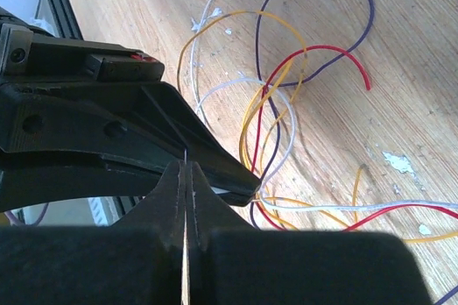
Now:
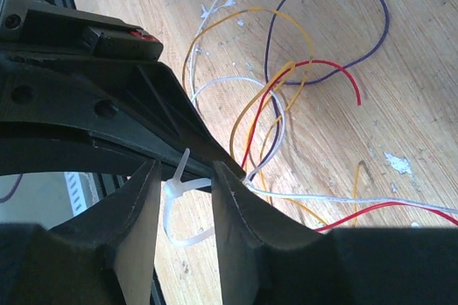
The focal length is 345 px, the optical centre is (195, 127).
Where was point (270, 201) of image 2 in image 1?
[276, 214]
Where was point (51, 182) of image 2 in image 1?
[76, 207]
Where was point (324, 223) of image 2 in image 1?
hidden
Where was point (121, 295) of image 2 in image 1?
on the gripper
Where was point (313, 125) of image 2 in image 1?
[309, 129]
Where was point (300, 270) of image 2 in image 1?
on the gripper
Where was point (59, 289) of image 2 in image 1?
on the gripper
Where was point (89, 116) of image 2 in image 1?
moved
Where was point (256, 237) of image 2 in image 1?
on the gripper
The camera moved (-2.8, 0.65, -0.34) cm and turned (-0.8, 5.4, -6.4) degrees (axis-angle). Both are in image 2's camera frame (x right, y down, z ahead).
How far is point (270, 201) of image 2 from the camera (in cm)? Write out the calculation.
In image 1: (276, 214)
Lens distortion: small
With the camera's turn undone = (276, 214) rotated by (0.8, -5.4, 6.4) degrees = (233, 214)
Parallax in x = 233 - 270 = -37 px
Pixels from centre = 233 - 195 = 38 px
Depth = (focal length * move right - pixels from centre * move ahead) / parallax = (345 * (-2.8) - 38 * (-0.34)) / (-37) = (-966 - (-12.92)) / (-37) = -953.08 / (-37) = 25.8 cm
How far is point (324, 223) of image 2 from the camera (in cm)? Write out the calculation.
In image 1: hidden, so can't triangulate
Depth: about 22.4 cm
